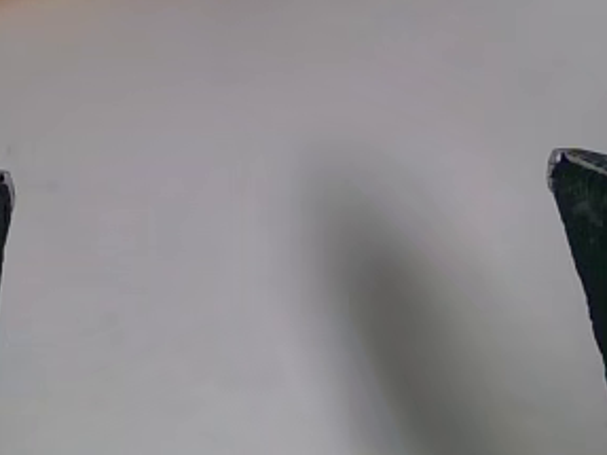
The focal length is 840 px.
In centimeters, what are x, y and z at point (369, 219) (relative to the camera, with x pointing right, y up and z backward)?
(1.4, 0.2, -19.1)

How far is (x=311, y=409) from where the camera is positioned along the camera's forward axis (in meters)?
0.174

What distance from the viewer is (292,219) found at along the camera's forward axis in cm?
19.2

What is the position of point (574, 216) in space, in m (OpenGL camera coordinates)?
(0.031, 0.002, -0.101)

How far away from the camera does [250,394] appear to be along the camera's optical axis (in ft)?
0.578

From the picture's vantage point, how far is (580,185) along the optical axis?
99 mm

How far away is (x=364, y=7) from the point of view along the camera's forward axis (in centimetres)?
21.9

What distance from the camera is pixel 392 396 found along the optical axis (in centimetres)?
17.4

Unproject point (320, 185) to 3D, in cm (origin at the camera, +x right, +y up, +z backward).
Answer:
(0.4, 1.0, -19.5)

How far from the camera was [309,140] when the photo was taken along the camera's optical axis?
0.201 meters

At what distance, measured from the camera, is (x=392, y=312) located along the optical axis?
0.595 feet

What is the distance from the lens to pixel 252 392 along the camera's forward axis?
0.176 metres
